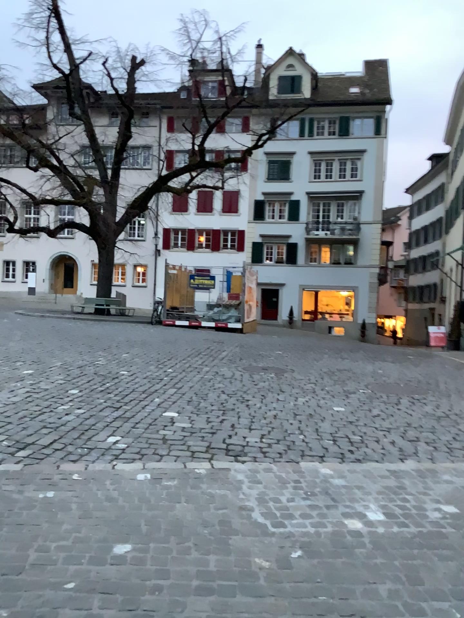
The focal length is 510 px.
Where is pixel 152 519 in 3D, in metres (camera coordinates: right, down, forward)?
(-0.45, 1.24, 2.91)

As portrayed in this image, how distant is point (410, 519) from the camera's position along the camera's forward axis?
314 centimetres

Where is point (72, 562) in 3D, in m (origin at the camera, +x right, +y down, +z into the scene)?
(-0.75, 1.23, 2.40)

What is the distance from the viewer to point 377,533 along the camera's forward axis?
2.91 meters

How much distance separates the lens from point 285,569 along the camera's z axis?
8.09 feet

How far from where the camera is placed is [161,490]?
3355 millimetres

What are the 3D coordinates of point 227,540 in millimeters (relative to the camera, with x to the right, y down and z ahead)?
(-20, 1264, 2693)

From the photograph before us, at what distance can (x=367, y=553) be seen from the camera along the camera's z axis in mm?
2686

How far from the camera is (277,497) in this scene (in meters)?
3.35

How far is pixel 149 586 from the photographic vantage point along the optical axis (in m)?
2.27

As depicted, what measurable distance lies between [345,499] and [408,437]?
174cm

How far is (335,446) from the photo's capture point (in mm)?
4520

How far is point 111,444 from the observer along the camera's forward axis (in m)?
4.34

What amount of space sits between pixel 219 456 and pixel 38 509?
1585mm
